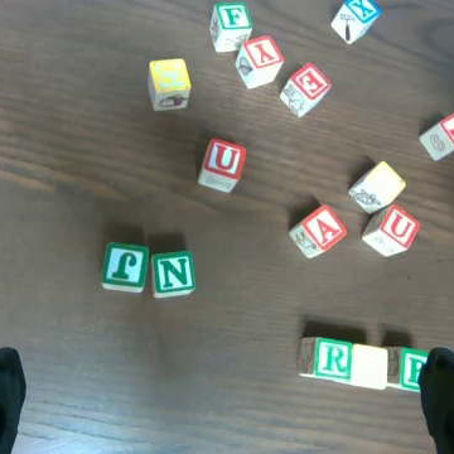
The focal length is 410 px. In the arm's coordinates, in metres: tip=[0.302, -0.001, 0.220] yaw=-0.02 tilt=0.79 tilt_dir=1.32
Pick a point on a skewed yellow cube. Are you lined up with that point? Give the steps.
Skewed yellow cube: pixel (169, 81)
Going straight down, the gripper lands at: (150, 361)
Gap right in the image ≈ 0.002 m
Gap up in the image ≈ 0.222 m
Image right, in the arm's axes = (cos(yaw), sin(yaw)) = (cos(-0.02), sin(-0.02)) = (1.000, -0.020)
Image up, in the arm's axes = (-sin(yaw), cos(yaw)) = (0.020, 1.000)
Move = gap right × image right + gap up × image up = 0.002 × (1.000, -0.020) + 0.222 × (0.020, 1.000) = (0.006, 0.222) m
New position = tip + move = (0.302, -0.001) + (0.006, 0.222) = (0.308, 0.221) m
Length of the move = √(0.006² + 0.222²) = 0.222 m
Lined up (within 0.02 m)? 0.222 ≥ 0.02, so no
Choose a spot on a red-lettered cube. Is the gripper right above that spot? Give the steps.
Red-lettered cube: pixel (390, 232)
Going straight down, the gripper lands at: (150, 361)
Gap right in the image ≈ 0.192 m
Gap up in the image ≈ 0.104 m
Image right, in the arm's axes = (cos(yaw), sin(yaw)) = (cos(-0.02), sin(-0.02)) = (1.000, -0.020)
Image up, in the arm's axes = (-sin(yaw), cos(yaw)) = (0.020, 1.000)
Move = gap right × image right + gap up × image up = 0.192 × (1.000, -0.020) + 0.104 × (0.020, 1.000) = (0.194, 0.100) m
New position = tip + move = (0.302, -0.001) + (0.194, 0.100) = (0.496, 0.099) m
Length of the move = √(0.194² + 0.100²) = 0.218 m
Lined up (within 0.02 m)? 0.218 ≥ 0.02, so no
